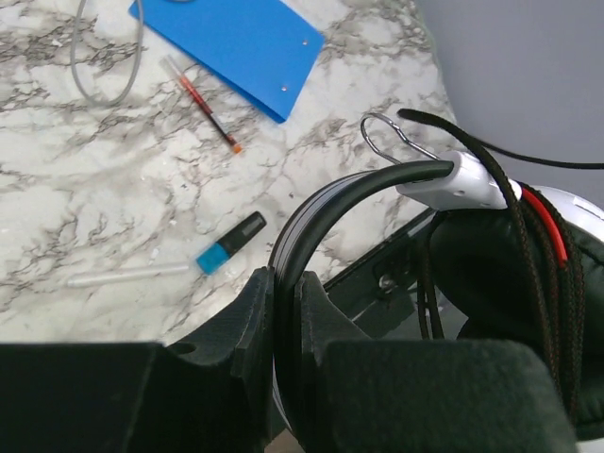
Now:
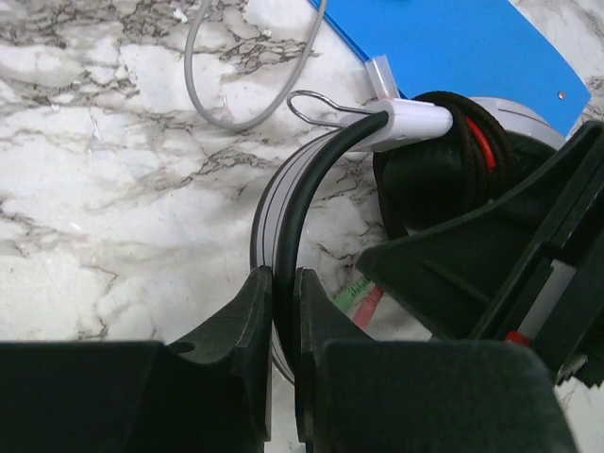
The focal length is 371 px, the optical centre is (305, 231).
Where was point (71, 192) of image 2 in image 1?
[33, 155]
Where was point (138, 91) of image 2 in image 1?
[49, 93]
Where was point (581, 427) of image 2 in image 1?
[351, 226]
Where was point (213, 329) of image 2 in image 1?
on the gripper
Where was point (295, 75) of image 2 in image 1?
[136, 64]
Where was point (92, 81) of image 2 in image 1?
[22, 93]
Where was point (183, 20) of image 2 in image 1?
[59, 45]
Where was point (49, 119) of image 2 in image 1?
[6, 119]
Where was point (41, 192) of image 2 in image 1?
[18, 158]
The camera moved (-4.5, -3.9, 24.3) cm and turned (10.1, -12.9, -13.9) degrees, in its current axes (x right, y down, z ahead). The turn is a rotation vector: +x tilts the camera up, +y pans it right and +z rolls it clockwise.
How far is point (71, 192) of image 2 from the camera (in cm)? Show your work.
In image 1: (33, 155)
Lens distortion: small
Corrected for the turn = (33, 155) rotated by (-10.1, 12.9, 13.9) degrees = (164, 181)
Parallax in x = 164 − 71 = 93 px
Pixels from centre = 164 − 305 = -141 px
Depth = (focal length × move right − pixels from centre × move ahead) ÷ parallax = (371 × (-4.5) − (-141) × 24.3) ÷ 93 = (-1669.5 − (-3426.3)) ÷ 93 = 1756.8 ÷ 93 = 18.9 cm
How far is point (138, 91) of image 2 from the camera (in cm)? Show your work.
In image 1: (49, 93)
Lens distortion: small
Corrected for the turn = (49, 93) rotated by (-10.1, 12.9, 13.9) degrees = (192, 135)
Parallax in x = 192 − 138 = 54 px
Pixels from centre = 192 − 305 = -113 px
Depth = (focal length × move right − pixels from centre × move ahead) ÷ parallax = (371 × (-4.5) − (-113) × 24.3) ÷ 54 = (-1669.5 − (-2745.9)) ÷ 54 = 1076.4 ÷ 54 = 19.9 cm
